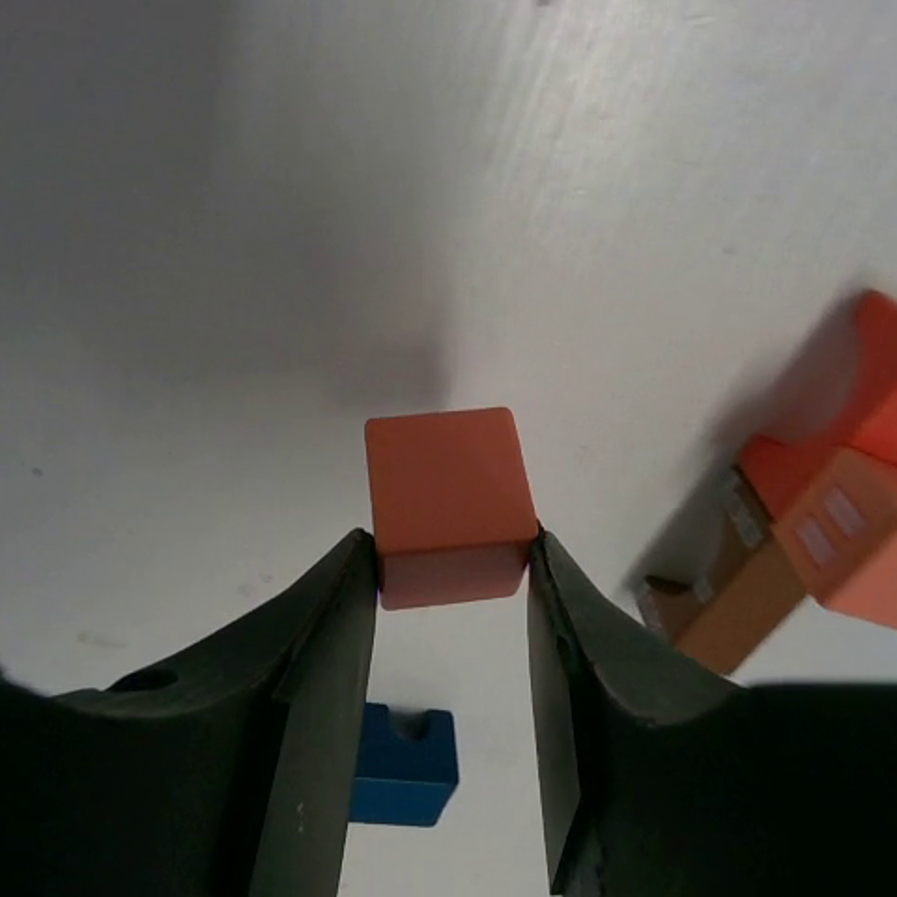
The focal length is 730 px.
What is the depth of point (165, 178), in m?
0.154
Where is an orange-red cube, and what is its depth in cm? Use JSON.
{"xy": [453, 505], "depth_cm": 13.6}
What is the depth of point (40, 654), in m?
0.237
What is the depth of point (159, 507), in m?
0.206
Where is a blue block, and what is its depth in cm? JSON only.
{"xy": [406, 770], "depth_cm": 25.5}
